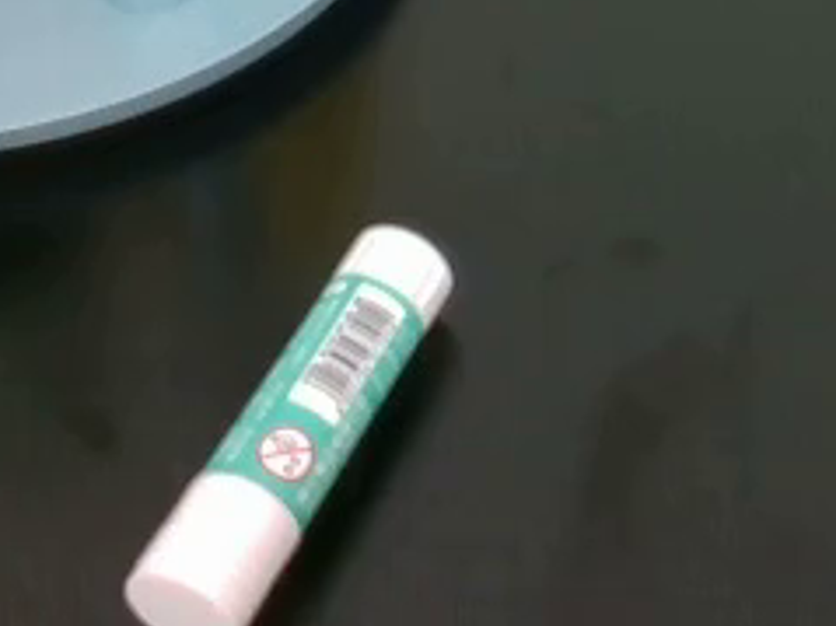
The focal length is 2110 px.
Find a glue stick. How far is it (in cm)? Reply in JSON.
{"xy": [201, 582], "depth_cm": 30.6}
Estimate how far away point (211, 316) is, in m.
0.368
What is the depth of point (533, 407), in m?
0.351
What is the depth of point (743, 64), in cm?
41.4
